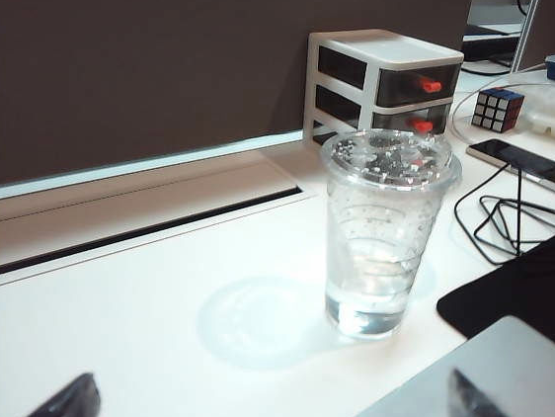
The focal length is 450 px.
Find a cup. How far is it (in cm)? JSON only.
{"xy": [390, 177], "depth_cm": 27.6}
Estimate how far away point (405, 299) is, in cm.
34.3
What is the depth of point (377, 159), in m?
0.29
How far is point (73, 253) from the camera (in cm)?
41.6
